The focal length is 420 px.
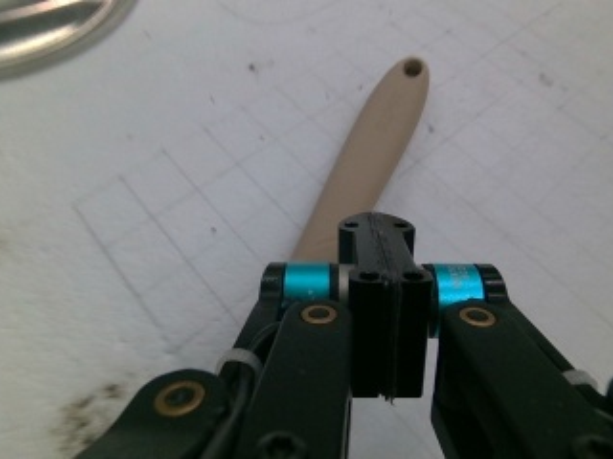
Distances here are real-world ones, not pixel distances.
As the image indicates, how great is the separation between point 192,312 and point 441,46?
0.178 meters

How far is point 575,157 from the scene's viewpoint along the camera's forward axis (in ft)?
0.585

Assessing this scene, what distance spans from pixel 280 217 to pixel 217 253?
0.027m

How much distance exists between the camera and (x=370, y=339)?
75 mm

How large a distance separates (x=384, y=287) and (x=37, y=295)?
0.128 metres

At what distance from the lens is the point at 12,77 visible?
7.64 inches

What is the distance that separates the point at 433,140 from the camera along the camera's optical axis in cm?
18.1

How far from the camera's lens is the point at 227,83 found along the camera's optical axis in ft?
0.640

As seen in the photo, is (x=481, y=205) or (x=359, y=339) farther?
(x=481, y=205)

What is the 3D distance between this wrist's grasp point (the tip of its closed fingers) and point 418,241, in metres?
0.052

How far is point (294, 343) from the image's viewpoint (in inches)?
2.45

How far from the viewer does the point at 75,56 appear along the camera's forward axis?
20.1 cm

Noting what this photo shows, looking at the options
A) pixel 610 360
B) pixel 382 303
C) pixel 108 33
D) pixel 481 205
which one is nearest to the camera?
pixel 382 303

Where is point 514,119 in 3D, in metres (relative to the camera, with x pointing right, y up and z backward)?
(0.097, 0.052, -0.188)

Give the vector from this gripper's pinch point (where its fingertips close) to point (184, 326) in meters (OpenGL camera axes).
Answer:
(-0.057, -0.025, -0.028)

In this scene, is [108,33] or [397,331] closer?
[397,331]

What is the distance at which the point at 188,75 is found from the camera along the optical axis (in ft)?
0.647

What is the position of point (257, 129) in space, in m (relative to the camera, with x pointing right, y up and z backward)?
(-0.021, 0.044, -0.182)

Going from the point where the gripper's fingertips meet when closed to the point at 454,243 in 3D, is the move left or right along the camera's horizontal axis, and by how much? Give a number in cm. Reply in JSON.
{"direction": "right", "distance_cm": 4.1}

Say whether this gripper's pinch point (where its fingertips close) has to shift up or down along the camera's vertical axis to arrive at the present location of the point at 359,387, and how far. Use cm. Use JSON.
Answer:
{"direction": "down", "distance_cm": 2.2}

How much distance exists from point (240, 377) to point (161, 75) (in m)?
0.175

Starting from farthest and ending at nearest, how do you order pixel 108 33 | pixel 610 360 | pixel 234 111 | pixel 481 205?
pixel 108 33 > pixel 234 111 > pixel 481 205 > pixel 610 360

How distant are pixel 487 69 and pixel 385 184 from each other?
95 millimetres

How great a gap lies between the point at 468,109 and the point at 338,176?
7.9cm

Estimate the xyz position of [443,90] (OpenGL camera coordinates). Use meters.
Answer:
(0.066, 0.067, -0.196)

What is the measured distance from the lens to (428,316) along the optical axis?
0.243 ft

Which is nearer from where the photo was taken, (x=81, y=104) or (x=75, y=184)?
(x=75, y=184)
